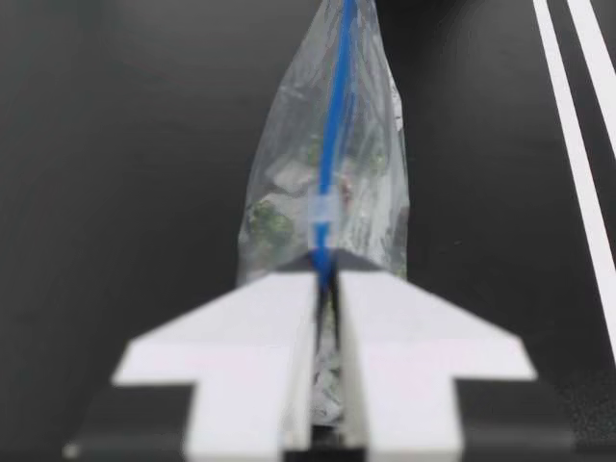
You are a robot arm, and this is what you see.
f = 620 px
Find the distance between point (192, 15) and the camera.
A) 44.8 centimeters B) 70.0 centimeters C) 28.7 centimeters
A
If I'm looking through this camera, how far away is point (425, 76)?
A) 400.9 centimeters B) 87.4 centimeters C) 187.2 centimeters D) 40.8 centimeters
D
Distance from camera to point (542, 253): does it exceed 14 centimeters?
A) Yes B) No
A
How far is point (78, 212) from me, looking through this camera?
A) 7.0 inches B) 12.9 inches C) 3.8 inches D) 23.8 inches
B
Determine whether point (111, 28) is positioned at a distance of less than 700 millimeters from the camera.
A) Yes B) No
A
